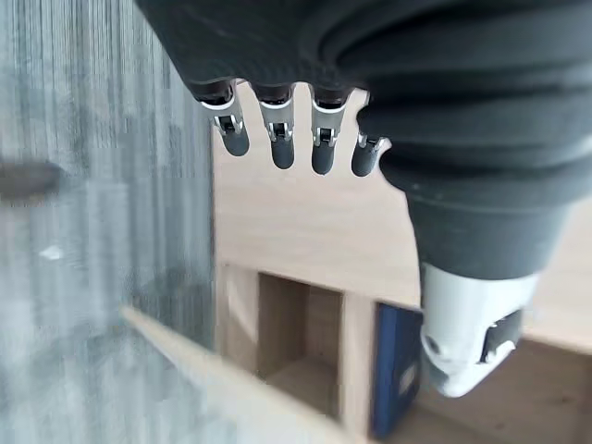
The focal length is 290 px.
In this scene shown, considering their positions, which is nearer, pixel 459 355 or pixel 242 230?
pixel 459 355

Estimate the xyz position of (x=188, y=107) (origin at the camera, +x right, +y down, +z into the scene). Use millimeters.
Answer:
(-285, -324, 727)

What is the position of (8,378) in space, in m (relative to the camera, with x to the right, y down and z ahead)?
(-0.522, 0.252, 0.507)

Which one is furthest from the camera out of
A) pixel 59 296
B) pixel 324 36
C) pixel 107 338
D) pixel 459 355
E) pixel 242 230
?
pixel 242 230

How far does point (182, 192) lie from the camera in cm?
73.1

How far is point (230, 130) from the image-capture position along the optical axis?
0.154m

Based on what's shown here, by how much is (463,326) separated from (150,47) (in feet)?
2.681

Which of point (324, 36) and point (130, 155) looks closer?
point (324, 36)

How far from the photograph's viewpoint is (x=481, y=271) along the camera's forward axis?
68 mm

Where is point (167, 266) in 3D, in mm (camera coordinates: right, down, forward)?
(-333, 73, 718)

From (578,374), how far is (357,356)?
0.466m

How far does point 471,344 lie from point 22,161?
70.1 cm

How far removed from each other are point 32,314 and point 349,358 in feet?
1.969

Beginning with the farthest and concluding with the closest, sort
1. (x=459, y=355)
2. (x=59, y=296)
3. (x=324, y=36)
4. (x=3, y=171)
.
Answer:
1. (x=59, y=296)
2. (x=3, y=171)
3. (x=459, y=355)
4. (x=324, y=36)

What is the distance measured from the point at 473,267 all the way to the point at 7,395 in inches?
30.21

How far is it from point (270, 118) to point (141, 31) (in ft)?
2.259

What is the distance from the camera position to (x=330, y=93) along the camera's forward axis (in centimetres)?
12.7

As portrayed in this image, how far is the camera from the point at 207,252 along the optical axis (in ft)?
2.619

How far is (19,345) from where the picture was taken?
0.516 m

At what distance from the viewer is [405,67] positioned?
54 millimetres

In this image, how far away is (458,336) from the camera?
8.1cm

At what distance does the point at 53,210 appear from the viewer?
542mm

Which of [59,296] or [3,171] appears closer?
[3,171]
